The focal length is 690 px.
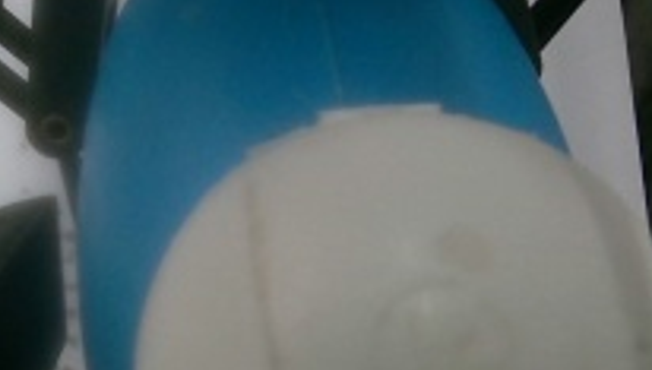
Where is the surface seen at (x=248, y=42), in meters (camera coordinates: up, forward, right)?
(0.015, 0.074, -0.009)

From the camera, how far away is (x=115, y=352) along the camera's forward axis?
62mm

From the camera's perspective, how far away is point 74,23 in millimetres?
79

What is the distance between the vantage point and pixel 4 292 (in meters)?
0.09

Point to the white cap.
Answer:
(419, 365)

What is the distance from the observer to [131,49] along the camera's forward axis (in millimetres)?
81

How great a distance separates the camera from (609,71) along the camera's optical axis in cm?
29.8

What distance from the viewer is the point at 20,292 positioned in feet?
0.32

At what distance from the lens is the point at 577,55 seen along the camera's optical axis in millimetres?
299

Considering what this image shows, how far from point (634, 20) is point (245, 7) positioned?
397 mm

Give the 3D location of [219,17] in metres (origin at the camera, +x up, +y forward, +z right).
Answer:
(0.019, 0.078, -0.012)

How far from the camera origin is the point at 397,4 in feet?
0.25
